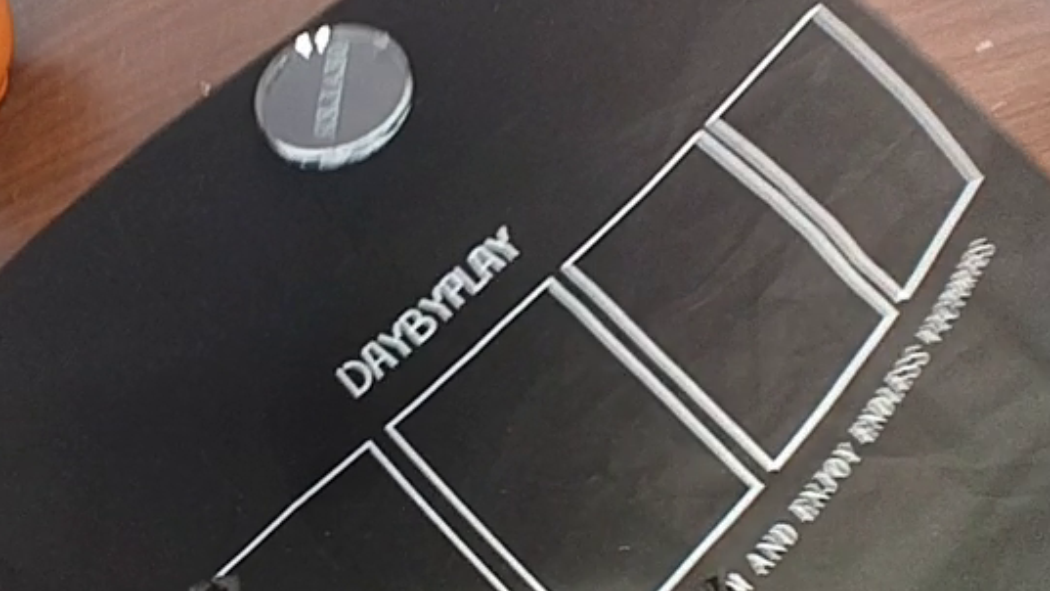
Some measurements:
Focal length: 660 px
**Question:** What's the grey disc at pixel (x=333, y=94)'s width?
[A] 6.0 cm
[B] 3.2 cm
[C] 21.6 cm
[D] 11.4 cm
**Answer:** [A] 6.0 cm

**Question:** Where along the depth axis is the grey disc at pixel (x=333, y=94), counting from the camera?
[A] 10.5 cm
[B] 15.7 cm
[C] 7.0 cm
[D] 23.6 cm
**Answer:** [D] 23.6 cm

